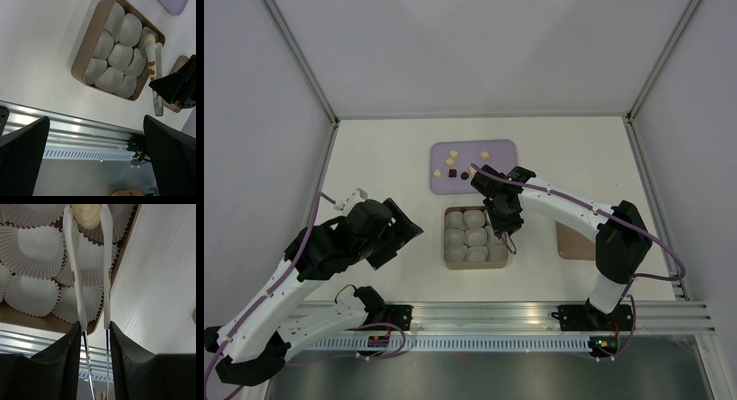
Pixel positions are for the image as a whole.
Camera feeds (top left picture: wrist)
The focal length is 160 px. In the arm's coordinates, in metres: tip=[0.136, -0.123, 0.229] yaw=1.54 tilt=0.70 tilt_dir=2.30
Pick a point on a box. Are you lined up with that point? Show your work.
Box: at (82, 61)
Where the gripper would land if it went straight down: (38, 70)
Error right in the picture ≈ 0.082 m
Error up in the picture ≈ 0.015 m
Picture right, in the arm's axes = (cos(yaw), sin(yaw)) = (cos(1.54), sin(1.54)) = (0.031, 1.000)
Picture up, in the arm's axes = (-sin(yaw), cos(yaw)) = (-1.000, 0.031)
Move = error right × picture right + error up × picture up = 0.082 × (0.031, 1.000) + 0.015 × (-1.000, 0.031) = (-0.012, 0.082) m
Goal = tip + move = (0.136, -0.123) + (-0.012, 0.082) = (0.124, -0.041) m
Distance to move = √((-0.012)² + 0.082²) = 0.083 m
Lined up (within 0.02 m)? 0.083 ≥ 0.02, so no
